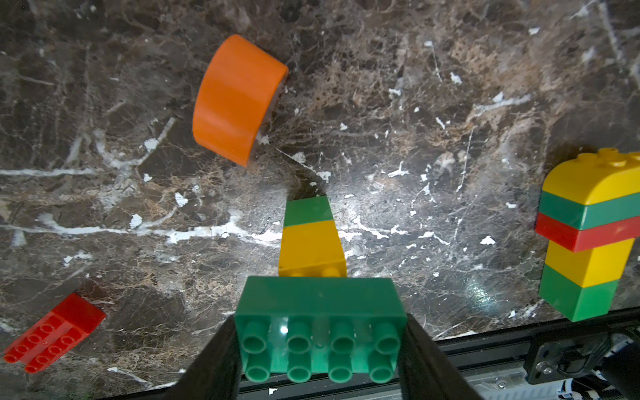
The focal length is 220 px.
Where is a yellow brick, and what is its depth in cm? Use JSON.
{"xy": [312, 254], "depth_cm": 11.1}
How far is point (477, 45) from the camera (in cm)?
14.3
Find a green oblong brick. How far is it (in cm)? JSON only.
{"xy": [310, 210], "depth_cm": 15.1}
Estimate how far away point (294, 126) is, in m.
0.153
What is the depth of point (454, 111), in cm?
15.7
